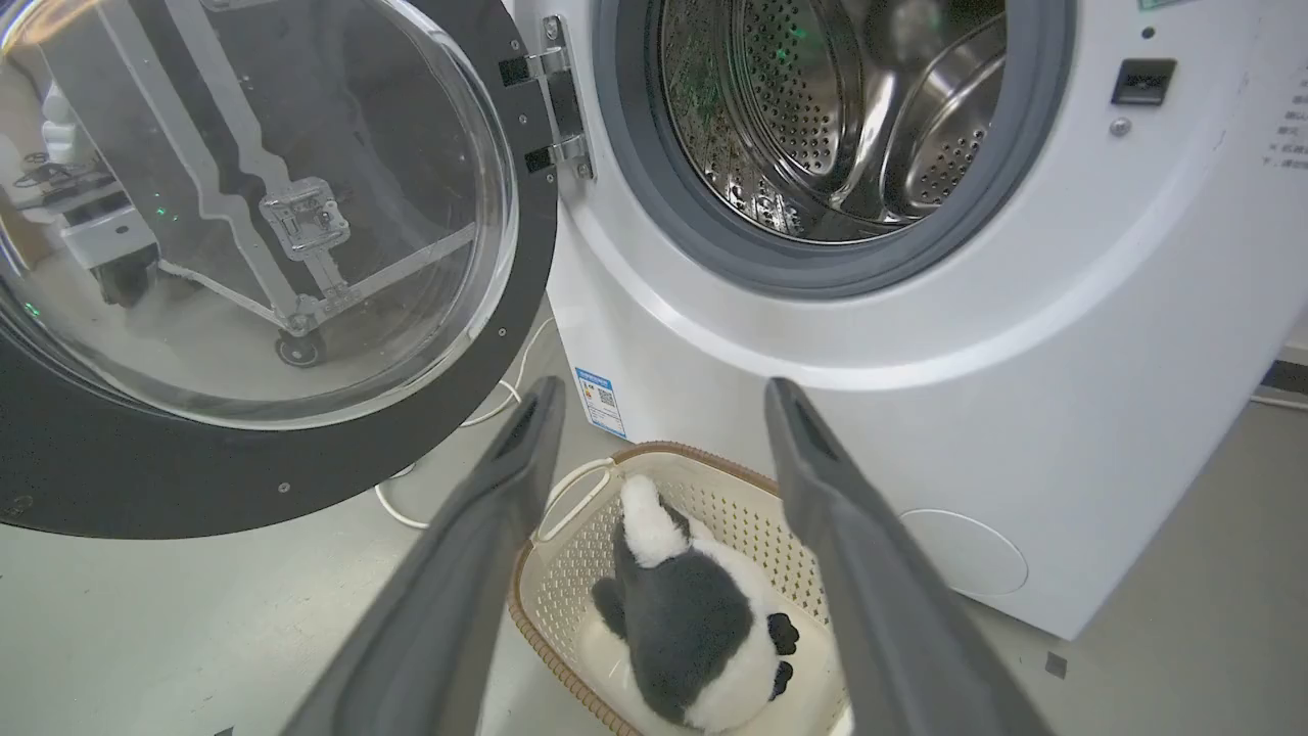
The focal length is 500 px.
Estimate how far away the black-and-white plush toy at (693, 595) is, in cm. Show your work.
Real size ≈ 14.0 cm
Edges: (621, 637), (753, 562)
Size in pixels = √((753 − 621)² + (637 − 562)²) = 152 px
Depth = focal length × real size / size in pixels = 500 × 14.0 / 152 = 46.1 cm
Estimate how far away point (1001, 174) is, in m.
0.293
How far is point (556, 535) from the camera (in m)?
0.499
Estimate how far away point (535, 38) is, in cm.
44.9
